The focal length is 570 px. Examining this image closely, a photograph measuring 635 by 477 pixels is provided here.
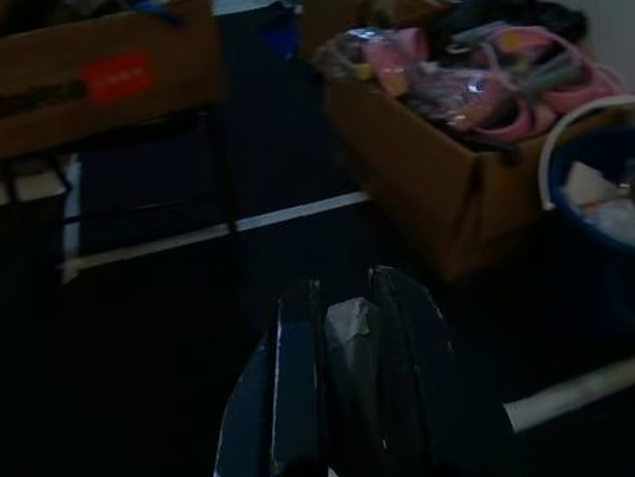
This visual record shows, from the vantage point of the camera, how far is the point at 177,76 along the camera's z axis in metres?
0.867

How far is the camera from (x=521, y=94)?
94.3 cm

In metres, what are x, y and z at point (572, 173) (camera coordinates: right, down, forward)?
(0.417, -0.107, 0.936)

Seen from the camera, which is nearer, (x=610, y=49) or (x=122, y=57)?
(x=122, y=57)

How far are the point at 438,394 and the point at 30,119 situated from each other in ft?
2.869

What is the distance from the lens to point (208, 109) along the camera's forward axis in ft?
3.202

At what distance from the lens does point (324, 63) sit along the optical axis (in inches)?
43.19

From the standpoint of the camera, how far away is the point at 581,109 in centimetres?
90.4

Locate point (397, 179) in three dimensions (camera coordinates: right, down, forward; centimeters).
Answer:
(15.0, -11.4, 108.3)

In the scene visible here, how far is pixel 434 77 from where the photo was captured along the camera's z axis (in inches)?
41.13

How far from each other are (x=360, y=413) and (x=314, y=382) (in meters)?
0.013

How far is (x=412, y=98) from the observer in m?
1.016

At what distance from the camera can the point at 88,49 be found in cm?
77.8

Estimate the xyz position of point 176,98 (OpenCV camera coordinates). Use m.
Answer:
(-0.224, -0.223, 0.889)

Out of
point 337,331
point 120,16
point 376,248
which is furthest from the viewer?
point 376,248

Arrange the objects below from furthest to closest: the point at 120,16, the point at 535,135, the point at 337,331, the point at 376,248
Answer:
the point at 376,248 → the point at 535,135 → the point at 120,16 → the point at 337,331

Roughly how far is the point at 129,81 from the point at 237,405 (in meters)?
0.840

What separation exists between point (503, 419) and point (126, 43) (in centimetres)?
83.9

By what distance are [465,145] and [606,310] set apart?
34.1 cm

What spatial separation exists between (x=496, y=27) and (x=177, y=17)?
619 mm

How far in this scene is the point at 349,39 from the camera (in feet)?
3.555

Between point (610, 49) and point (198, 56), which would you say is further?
point (610, 49)
